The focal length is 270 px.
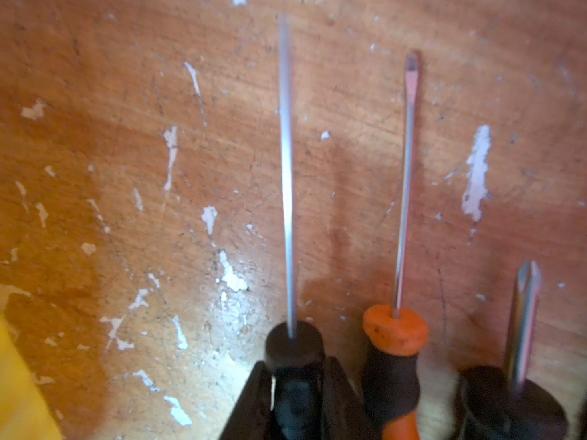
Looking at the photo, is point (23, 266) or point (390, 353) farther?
point (23, 266)

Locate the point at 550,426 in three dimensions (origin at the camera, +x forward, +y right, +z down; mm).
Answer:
(73, 71, 53)

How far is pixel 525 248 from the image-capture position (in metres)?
0.086

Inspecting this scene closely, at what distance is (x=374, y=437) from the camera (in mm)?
61

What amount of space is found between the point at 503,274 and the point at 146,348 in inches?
5.33

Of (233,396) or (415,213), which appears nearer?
(415,213)

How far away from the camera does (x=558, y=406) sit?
0.254 feet

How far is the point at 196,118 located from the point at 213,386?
97 mm

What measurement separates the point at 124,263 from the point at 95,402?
6.4 centimetres

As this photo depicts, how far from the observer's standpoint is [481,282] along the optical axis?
0.295 feet

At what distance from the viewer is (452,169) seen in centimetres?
8.5

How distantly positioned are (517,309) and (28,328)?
18.5 centimetres

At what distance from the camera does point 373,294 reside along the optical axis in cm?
9.5

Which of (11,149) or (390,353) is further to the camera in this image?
(11,149)

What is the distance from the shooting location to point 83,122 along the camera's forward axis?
9.6 cm

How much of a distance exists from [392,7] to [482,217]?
0.066m

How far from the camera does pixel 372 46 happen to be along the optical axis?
81 mm

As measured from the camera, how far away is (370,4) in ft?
0.260

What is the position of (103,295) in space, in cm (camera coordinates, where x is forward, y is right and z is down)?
(10.8, -7.5, 2.8)

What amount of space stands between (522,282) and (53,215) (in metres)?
0.165

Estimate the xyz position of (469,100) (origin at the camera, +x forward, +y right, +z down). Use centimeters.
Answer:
(8.1, 5.3, -3.4)
